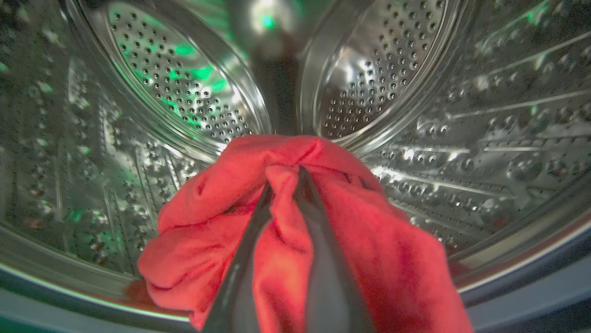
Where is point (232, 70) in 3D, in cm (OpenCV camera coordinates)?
(-9.7, -14.3, 36.0)

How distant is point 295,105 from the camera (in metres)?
0.403

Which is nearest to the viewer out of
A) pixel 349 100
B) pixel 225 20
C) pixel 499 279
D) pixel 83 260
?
pixel 499 279

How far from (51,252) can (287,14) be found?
34.9 centimetres

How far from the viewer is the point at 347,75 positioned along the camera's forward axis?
37.5cm

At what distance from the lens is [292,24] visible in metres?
0.322

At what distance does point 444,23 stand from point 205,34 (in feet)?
1.135

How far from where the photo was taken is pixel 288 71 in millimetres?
365

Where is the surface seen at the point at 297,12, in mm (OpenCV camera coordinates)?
(5, -205, 311)

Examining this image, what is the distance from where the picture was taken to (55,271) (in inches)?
5.44

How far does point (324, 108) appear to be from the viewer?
1.333ft

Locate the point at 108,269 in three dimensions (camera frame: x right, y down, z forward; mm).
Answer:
(-140, 83, 166)

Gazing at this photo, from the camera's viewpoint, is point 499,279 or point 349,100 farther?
point 349,100

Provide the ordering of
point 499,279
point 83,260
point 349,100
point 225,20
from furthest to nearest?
point 349,100 → point 225,20 → point 83,260 → point 499,279

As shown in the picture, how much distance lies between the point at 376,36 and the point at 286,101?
171 mm

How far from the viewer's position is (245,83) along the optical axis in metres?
0.374

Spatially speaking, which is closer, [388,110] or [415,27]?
[415,27]

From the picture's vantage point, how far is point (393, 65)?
0.363 m

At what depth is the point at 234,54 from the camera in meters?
0.348

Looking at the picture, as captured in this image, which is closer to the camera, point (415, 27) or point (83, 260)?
point (83, 260)

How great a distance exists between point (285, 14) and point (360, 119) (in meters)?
0.212

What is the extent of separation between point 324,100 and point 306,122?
0.172 ft

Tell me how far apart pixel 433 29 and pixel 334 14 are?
0.484 ft
